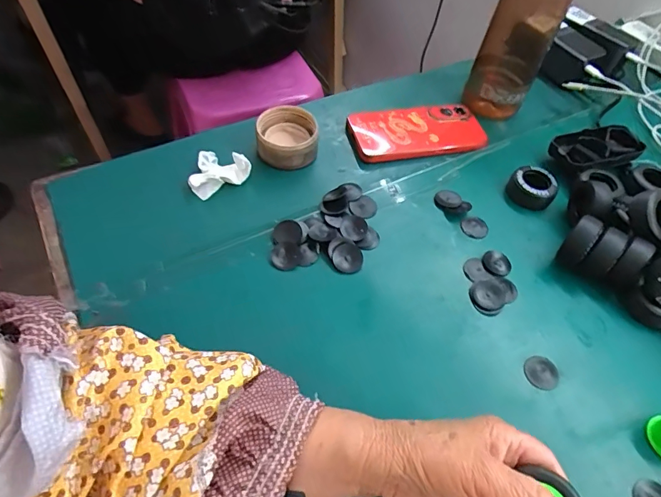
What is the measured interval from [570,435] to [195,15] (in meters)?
0.776

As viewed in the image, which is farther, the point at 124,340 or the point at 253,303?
the point at 253,303

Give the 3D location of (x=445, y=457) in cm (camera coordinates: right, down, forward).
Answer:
(6.7, 12.1, 25.3)

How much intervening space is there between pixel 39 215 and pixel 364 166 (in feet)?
1.070

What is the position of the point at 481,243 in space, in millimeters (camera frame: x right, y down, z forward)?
(152, -5, 441)

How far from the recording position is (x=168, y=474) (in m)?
0.242

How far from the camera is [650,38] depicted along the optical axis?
651 mm

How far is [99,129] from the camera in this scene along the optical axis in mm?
1393

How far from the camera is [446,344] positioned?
37.0 cm

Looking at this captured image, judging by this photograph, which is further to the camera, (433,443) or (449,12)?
(449,12)

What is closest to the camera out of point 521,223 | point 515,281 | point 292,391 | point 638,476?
point 292,391

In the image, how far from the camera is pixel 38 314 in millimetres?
234

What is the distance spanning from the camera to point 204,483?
0.233 m

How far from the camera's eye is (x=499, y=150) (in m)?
0.534

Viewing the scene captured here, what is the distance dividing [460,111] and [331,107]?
158mm

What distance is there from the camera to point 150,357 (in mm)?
265

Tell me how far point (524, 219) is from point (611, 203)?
81mm

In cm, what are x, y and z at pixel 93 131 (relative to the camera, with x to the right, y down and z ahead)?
(-72.3, -35.8, 135.7)

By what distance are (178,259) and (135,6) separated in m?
0.619

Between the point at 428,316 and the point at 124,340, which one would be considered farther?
the point at 428,316

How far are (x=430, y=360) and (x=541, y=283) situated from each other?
14.9 cm

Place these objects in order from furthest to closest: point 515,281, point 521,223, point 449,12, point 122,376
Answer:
1. point 449,12
2. point 521,223
3. point 515,281
4. point 122,376

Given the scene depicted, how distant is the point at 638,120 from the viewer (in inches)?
22.57
